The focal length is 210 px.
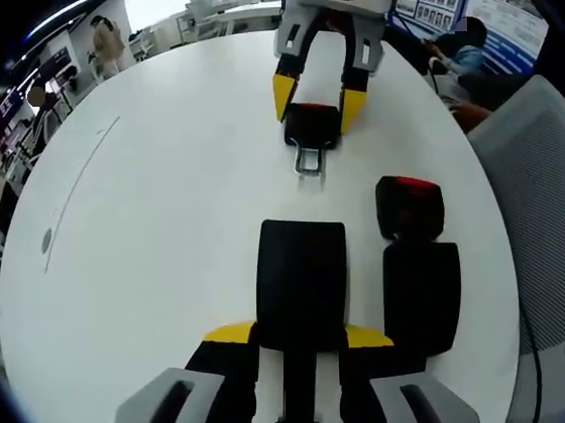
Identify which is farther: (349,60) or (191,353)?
(349,60)

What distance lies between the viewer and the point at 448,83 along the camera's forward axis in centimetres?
65.4

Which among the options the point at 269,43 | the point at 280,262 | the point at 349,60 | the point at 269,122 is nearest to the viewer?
the point at 280,262

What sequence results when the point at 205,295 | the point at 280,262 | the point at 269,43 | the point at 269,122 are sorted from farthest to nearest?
1. the point at 269,43
2. the point at 269,122
3. the point at 205,295
4. the point at 280,262

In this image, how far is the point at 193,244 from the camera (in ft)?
0.505

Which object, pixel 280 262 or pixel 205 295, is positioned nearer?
pixel 280 262

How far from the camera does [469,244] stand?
0.137 meters

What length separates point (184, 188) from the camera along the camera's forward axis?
180mm

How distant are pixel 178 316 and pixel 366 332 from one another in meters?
0.125

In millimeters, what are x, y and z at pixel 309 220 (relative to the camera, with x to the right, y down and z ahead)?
(20, 6, 158)

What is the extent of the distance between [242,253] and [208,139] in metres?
0.133

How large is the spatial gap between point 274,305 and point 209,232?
84 mm

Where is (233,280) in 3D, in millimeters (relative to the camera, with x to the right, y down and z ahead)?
(-34, 47, 139)

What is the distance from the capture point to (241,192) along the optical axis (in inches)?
6.82

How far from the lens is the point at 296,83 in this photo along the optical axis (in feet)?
0.594

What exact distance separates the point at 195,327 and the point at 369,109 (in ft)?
0.931

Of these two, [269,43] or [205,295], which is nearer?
[205,295]

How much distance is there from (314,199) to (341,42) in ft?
1.479

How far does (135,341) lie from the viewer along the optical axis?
0.116m

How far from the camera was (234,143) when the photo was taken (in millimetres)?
202

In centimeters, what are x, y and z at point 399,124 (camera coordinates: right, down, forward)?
(13.6, -10.6, 21.1)

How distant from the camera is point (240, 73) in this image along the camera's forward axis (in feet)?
0.944

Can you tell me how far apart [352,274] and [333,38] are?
0.537m
